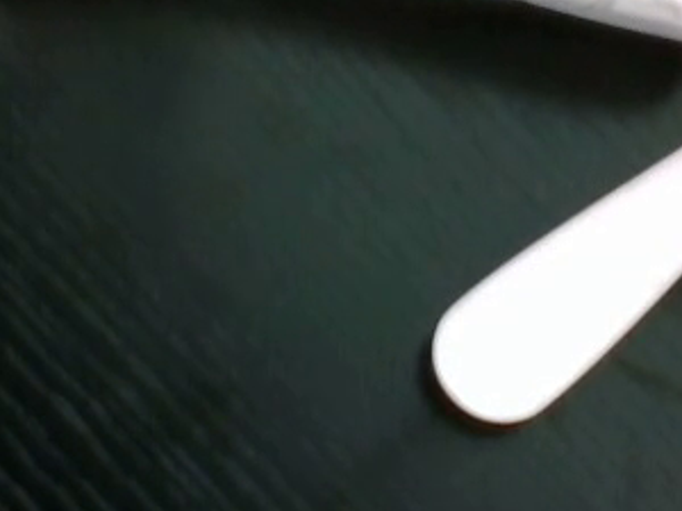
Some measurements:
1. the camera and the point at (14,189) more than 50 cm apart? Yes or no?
no
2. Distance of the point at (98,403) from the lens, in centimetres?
The depth is 20.8 cm.
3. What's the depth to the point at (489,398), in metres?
It's roughly 0.219 m from the lens.
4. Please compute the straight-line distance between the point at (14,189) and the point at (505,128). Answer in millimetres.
I get 86 mm.
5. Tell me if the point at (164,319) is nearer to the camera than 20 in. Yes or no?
yes
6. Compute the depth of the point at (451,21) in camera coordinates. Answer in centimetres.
It's 25.2 cm away.
